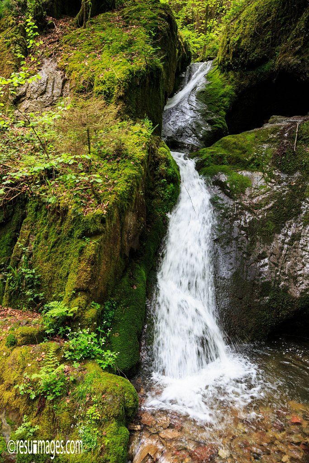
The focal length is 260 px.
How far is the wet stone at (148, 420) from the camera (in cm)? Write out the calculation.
Edges: (139, 420), (155, 420)
True span: about 20.7 cm
Span in pixels = 155 - 139 = 16 px
Distance from the camera = focal length * true span / span in pixels = 260 * 20.7 / 16 = 336.4 cm
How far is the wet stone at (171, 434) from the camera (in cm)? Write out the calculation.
Edges: (158, 434), (181, 434)
True span: about 26.8 cm
Span in pixels = 181 - 158 = 23 px
Distance from the camera = focal length * true span / span in pixels = 260 * 26.8 / 23 = 303.0 cm
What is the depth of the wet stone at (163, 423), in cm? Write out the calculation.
Edges: (156, 422), (170, 422)
True span: about 16.9 cm
Span in pixels = 170 - 156 = 14 px
Distance from the camera = focal length * true span / span in pixels = 260 * 16.9 / 14 = 313.9 cm
